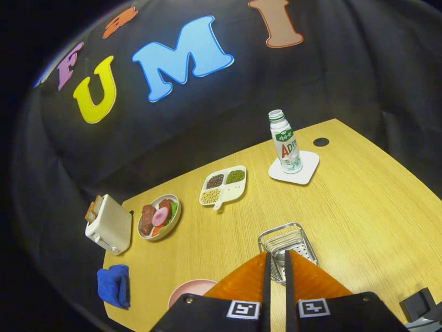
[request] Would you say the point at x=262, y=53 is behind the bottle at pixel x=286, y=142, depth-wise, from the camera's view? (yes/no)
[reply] Yes.
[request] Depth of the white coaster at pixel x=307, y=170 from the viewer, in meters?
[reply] About 0.454 m.
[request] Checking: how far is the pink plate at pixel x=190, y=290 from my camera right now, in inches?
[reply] Approximately 11.7 in.
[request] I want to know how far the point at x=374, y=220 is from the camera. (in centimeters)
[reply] Roughly 24.0 cm from the viewpoint.
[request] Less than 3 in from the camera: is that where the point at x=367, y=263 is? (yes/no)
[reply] No.
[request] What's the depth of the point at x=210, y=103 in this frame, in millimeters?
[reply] Somewhere near 677 mm.
